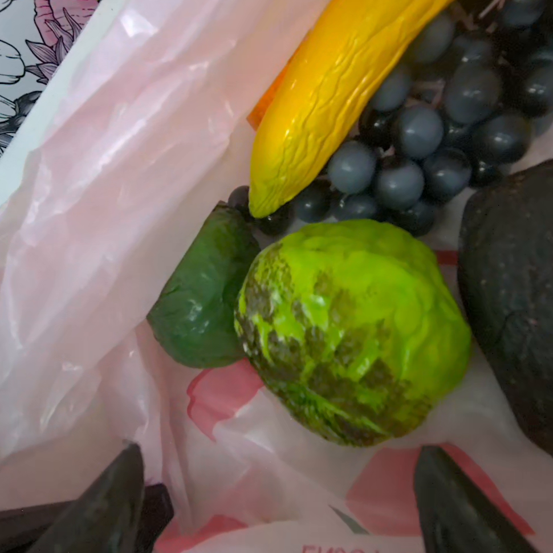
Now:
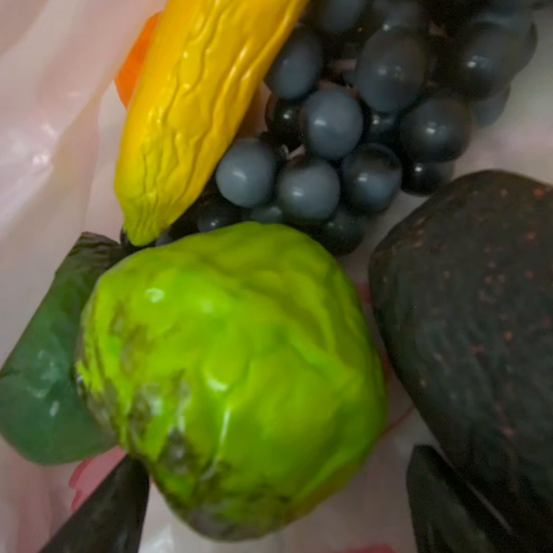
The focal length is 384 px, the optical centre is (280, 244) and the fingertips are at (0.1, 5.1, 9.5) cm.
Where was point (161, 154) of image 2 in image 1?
[296, 149]
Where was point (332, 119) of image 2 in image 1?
[420, 128]
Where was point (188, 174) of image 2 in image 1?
[311, 164]
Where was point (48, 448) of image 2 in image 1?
[198, 352]
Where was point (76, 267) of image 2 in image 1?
[219, 219]
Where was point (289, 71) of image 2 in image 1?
[387, 91]
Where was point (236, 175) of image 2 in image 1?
[345, 169]
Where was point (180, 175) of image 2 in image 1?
[305, 165]
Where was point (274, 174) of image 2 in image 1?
[375, 169]
